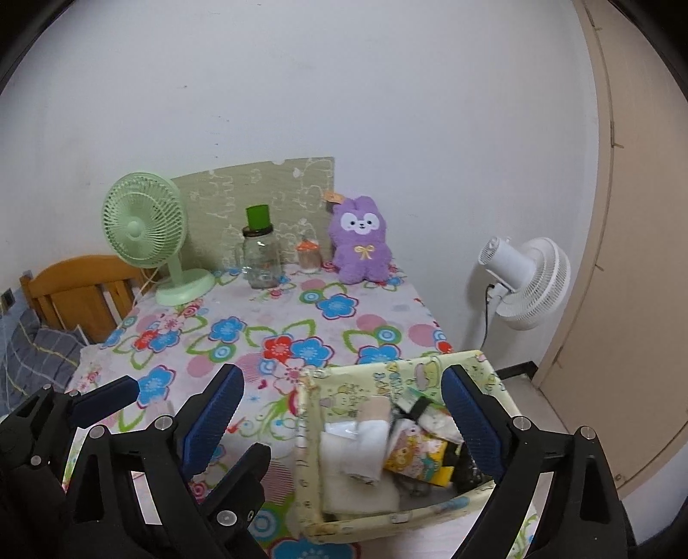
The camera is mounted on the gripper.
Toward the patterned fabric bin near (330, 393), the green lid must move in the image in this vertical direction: down.
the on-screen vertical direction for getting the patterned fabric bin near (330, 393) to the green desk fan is up
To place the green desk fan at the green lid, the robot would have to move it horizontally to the right in the image.
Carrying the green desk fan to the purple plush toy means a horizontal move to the right in the frame.
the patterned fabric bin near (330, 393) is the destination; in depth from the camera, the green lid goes closer
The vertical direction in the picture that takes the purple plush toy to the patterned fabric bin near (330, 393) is down.
